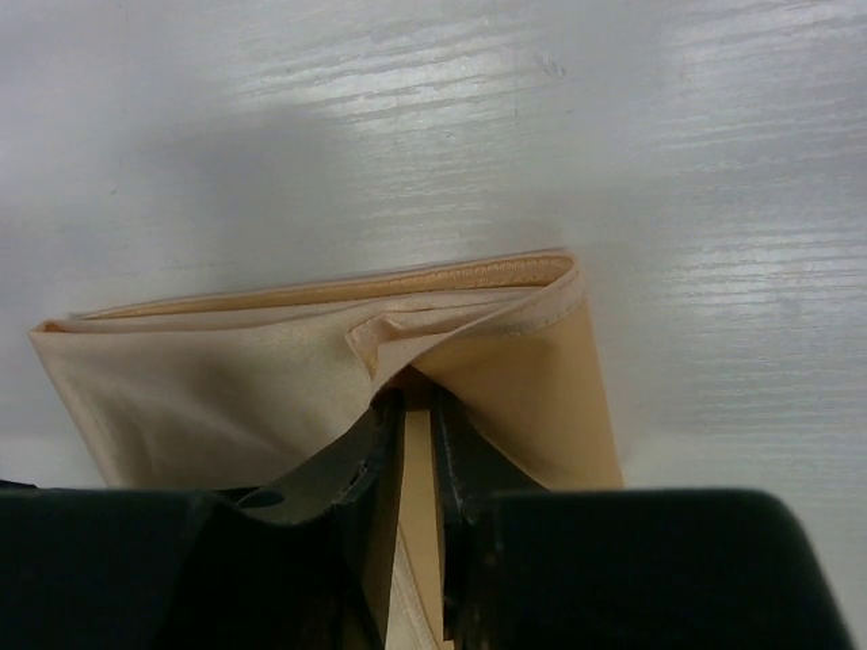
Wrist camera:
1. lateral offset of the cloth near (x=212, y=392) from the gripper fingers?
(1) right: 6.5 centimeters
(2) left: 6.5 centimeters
2
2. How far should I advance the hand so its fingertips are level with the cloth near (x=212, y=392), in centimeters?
1.2 centimeters
